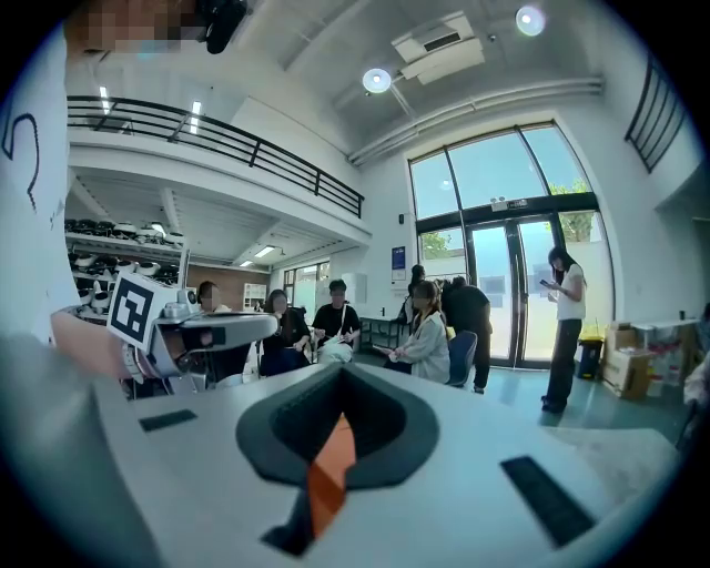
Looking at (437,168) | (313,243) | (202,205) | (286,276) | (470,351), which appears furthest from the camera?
(286,276)

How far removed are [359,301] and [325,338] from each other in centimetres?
173.1

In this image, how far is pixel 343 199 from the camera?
3.26 meters

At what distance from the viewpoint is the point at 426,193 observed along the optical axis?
9.543 feet

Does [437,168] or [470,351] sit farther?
[437,168]

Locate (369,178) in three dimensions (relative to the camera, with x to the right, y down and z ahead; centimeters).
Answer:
(52.4, -254.5, 360.3)

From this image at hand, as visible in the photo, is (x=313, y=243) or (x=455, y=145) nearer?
(x=455, y=145)

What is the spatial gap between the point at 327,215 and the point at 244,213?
1448 millimetres

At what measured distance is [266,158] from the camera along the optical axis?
6.850ft

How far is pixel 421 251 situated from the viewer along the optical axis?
2.93 metres

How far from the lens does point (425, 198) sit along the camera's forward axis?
292.4 cm

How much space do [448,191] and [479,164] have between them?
792mm

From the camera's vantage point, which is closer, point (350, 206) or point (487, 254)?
point (487, 254)

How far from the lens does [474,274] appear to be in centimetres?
223.9

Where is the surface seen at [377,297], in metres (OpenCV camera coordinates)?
(0.572, 0.265, 3.196)

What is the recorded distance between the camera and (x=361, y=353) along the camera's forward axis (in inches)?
121.47

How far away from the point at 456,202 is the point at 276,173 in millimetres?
3055

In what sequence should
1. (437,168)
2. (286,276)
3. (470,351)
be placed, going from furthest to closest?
(286,276)
(437,168)
(470,351)

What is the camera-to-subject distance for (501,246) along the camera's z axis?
1974mm

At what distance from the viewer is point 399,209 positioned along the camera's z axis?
3.02 metres

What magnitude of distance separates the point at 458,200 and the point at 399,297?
204.3cm

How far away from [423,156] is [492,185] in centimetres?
160.6

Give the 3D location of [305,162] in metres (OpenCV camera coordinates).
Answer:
(-0.757, -2.176, 2.562)
